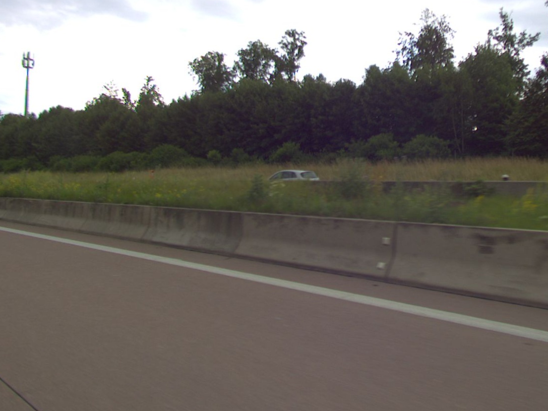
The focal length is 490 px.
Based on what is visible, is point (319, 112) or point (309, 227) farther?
point (319, 112)

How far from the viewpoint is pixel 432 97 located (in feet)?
156

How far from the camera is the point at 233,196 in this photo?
37.9ft

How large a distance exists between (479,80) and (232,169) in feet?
96.4

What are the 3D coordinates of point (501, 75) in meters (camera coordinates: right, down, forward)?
(21.26, -11.78, 43.36)

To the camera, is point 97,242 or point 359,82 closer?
point 97,242

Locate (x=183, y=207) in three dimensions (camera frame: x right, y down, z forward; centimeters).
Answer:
(-196, 4, 1134)

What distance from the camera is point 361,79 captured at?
5013cm

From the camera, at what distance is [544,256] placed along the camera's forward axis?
208 inches

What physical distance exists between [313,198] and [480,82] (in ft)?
138

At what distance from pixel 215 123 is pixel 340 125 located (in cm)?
1935

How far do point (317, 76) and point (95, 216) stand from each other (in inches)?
2162

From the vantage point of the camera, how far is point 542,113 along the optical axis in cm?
3878

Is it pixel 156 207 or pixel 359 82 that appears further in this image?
pixel 359 82

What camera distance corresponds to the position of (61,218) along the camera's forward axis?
52.4ft

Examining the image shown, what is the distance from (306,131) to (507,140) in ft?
80.5

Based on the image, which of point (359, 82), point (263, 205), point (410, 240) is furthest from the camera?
point (359, 82)

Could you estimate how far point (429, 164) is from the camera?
37.0 meters

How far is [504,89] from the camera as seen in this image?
42.8 m

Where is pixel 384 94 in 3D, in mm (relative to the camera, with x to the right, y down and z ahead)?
(11262, -10909, 48823)

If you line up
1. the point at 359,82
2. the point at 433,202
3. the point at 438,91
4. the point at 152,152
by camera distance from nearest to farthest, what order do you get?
the point at 433,202 → the point at 438,91 → the point at 359,82 → the point at 152,152

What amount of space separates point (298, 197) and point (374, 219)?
3.14 metres

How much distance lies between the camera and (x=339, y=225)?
763 centimetres
